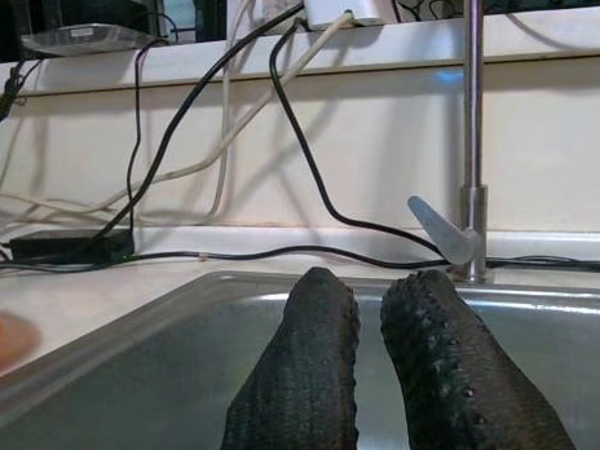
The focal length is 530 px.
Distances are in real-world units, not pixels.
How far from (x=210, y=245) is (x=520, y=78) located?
1.233 feet

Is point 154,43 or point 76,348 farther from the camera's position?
point 154,43

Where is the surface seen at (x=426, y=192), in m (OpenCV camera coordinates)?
(0.129, -0.034, 0.521)

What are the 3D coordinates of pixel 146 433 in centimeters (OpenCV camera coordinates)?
(-11.4, 15.6, 38.8)

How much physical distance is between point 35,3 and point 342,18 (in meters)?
0.46

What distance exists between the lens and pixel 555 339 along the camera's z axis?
396 mm

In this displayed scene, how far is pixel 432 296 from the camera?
0.09 metres

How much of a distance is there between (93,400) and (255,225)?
29.3 centimetres

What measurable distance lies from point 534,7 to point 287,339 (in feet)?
1.84

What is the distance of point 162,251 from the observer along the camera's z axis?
0.64 m

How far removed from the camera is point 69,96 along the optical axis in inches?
25.91

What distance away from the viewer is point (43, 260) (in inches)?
23.80

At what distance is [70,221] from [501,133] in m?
0.52

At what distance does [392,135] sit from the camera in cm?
52.4

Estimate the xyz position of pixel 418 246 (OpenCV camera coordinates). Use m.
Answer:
(0.121, 0.021, 0.519)

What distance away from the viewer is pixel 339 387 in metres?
0.06

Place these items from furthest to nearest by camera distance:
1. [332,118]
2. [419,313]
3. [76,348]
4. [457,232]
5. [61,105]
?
[61,105] > [332,118] > [457,232] > [76,348] > [419,313]

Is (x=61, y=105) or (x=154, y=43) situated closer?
(x=154, y=43)

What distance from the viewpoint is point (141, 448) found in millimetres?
381

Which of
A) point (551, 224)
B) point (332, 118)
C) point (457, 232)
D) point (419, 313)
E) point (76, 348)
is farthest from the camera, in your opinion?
point (332, 118)

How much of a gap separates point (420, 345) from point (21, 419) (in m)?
0.30

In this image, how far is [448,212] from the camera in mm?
517

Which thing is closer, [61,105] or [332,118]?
[332,118]
